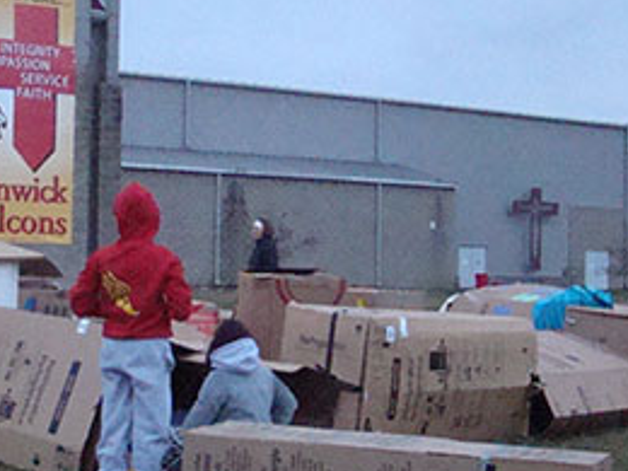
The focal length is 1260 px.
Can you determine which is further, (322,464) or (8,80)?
(8,80)

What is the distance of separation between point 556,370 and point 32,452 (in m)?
4.38

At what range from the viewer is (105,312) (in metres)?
6.08

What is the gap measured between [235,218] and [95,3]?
16.4 metres

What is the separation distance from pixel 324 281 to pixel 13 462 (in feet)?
15.4

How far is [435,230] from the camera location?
43.5 m

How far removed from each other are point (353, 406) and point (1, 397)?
230cm

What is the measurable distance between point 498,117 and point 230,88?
11.7m

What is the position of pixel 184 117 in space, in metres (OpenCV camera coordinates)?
(-4.30, -3.94, 41.68)

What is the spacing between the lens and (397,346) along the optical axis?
27.2ft

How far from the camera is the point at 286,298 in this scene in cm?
1076

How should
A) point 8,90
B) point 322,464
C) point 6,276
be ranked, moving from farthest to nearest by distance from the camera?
point 8,90 → point 6,276 → point 322,464

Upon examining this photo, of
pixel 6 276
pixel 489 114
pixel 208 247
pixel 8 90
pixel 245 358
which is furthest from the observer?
pixel 489 114

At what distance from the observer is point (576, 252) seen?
5024 cm

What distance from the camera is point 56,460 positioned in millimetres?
6710

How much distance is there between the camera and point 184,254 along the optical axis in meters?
37.2

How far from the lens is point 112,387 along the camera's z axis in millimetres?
6049

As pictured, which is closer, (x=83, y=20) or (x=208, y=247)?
(x=83, y=20)

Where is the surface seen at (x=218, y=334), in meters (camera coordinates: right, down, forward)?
(-0.48, 0.50, 6.36)

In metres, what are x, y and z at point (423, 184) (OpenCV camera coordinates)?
(3.73, -1.73, 43.17)

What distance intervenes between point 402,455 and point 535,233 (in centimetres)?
4443

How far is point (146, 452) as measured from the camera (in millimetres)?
5900

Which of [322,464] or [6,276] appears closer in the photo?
[322,464]
